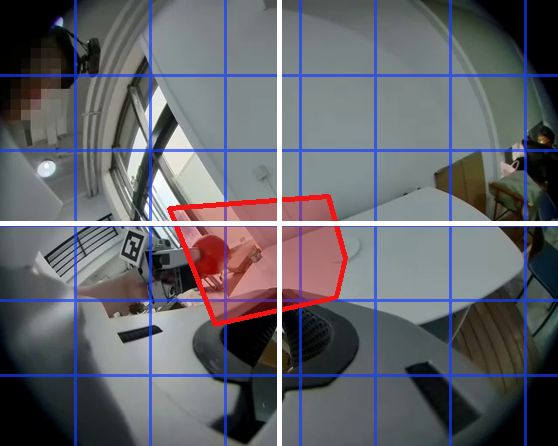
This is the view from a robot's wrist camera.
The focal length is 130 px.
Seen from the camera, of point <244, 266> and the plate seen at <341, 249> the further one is point <244, 266>.
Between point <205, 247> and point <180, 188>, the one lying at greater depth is point <180, 188>.
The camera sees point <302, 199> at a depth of 33.3 inches.
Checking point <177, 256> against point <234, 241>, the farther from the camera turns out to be point <234, 241>.
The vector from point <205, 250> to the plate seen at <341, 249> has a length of 19.3 inches.
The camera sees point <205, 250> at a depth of 8.2 inches.
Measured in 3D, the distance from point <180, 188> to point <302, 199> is 64.6 inches.
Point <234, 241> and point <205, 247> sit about 57.8 inches from each other.
